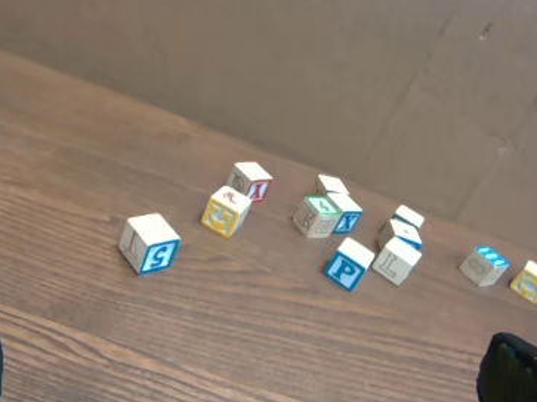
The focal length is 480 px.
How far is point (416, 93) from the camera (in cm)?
58.2
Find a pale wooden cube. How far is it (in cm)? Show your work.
Position in the image: (150, 243)
Endpoints: (130, 219), (168, 266)
Span in the image = sqrt((168 - 130)^2 + (266 - 219)^2) = 60 px
Actual span: about 4.6 cm
Depth = focal length * actual span / span in the image = 480 * 4.6 / 60 = 36.8 cm
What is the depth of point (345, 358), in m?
0.356
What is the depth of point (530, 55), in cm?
54.3
